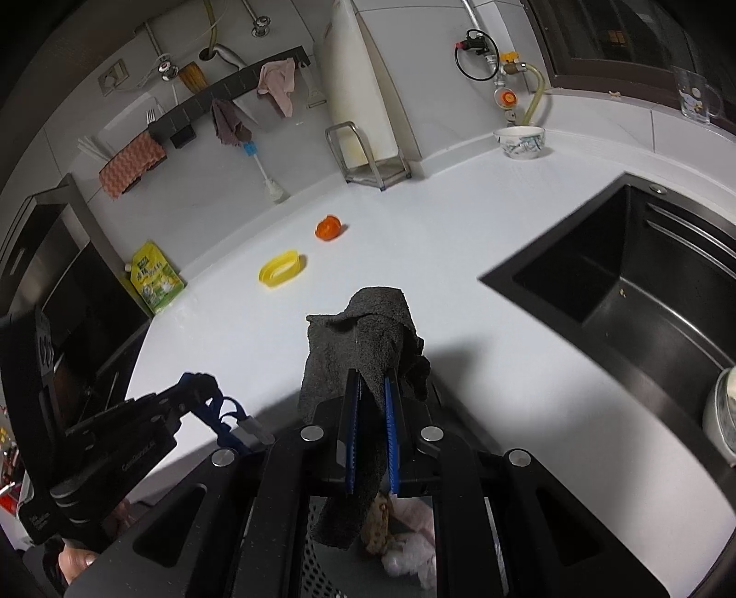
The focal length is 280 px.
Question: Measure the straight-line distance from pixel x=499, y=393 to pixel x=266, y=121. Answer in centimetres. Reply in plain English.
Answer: The actual distance between pixel x=499, y=393 and pixel x=266, y=121 is close to 74.3 centimetres.

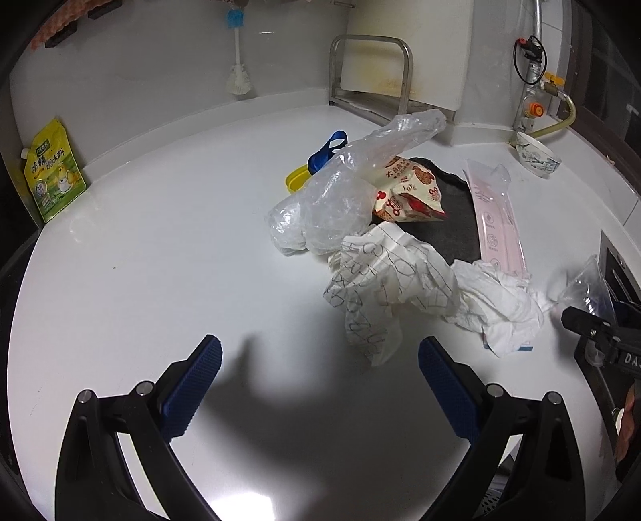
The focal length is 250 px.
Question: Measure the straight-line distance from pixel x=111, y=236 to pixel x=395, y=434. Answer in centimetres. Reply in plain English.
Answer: The actual distance between pixel x=111, y=236 and pixel x=395, y=434 is close to 32.1 centimetres.

